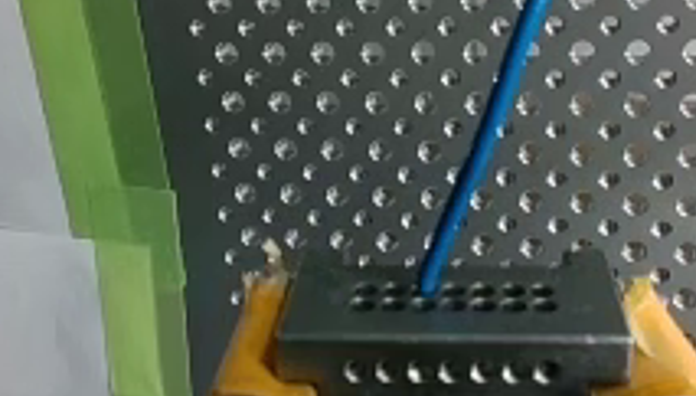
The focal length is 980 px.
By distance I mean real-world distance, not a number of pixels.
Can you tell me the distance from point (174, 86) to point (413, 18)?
0.104 m

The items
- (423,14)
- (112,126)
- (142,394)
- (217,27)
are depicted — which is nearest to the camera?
(423,14)

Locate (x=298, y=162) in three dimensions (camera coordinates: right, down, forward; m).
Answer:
(-0.020, -0.015, 0.403)

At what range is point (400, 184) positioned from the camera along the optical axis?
0.395 meters

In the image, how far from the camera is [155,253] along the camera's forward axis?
440 mm

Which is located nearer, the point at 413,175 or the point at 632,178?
the point at 632,178

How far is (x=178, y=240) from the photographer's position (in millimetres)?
435

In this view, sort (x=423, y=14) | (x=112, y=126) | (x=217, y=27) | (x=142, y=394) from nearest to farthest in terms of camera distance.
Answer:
(x=423, y=14), (x=217, y=27), (x=112, y=126), (x=142, y=394)

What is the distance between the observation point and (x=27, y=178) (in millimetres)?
444

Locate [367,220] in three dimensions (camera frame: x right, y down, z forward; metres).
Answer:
(0.008, 0.009, 0.407)

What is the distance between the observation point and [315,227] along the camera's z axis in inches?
16.27

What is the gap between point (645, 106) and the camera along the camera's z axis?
359 mm

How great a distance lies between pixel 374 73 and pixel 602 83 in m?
0.087

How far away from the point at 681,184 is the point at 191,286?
214 mm

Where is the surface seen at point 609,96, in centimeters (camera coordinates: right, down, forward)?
(9.7, -3.8, 35.7)

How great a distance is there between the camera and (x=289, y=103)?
396 millimetres

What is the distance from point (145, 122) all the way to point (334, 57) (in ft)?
0.290

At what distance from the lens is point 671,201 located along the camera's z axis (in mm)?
366

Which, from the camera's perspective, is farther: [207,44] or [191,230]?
[191,230]

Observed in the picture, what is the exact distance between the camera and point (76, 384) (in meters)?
0.486

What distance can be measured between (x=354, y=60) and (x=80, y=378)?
215 mm

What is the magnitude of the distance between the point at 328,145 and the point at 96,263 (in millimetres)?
126
